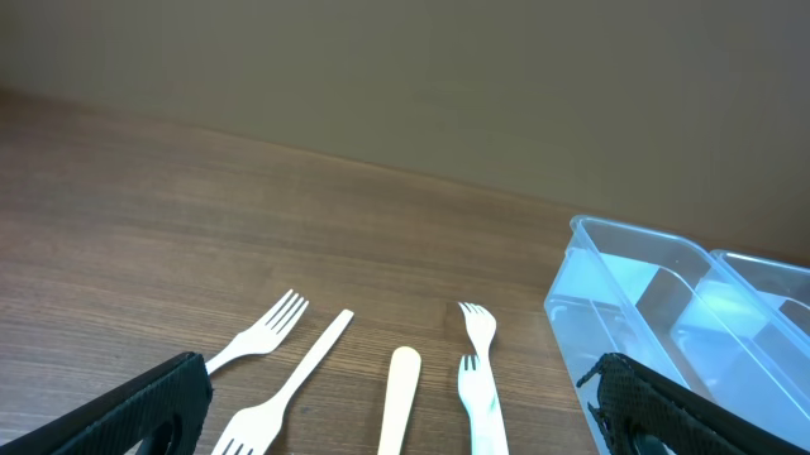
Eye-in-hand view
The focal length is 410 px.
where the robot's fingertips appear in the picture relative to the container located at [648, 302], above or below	below
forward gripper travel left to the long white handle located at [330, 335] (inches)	7.1
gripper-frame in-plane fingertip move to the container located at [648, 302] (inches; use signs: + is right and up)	(9.8, -7.1)
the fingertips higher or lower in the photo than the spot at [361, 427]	higher
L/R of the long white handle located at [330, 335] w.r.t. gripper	left
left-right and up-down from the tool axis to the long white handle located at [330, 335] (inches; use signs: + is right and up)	(-2.3, -5.6)
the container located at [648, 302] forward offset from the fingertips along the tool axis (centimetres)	27.1
